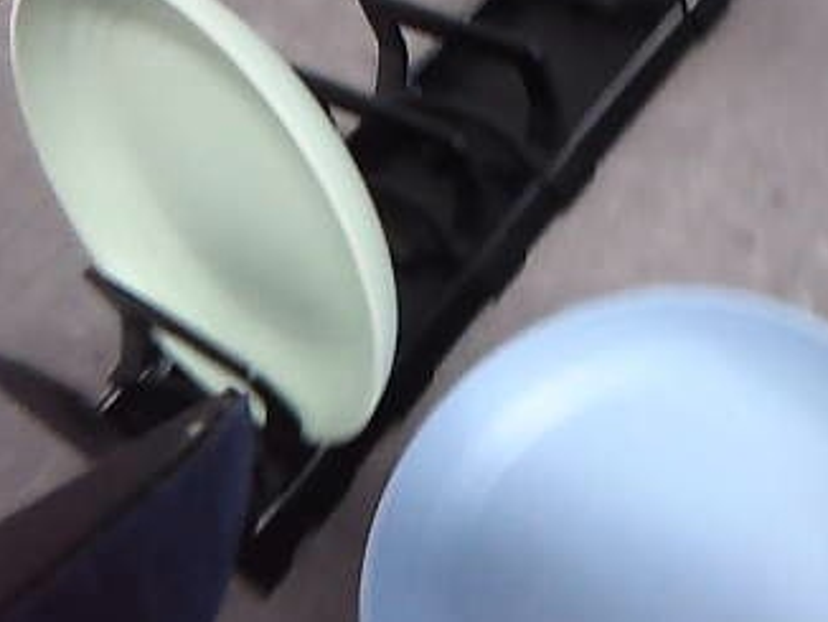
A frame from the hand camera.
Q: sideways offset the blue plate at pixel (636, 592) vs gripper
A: Right: 0.024m
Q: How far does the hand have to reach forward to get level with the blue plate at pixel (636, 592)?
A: Approx. 0.197m
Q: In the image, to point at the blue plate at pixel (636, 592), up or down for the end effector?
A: Down
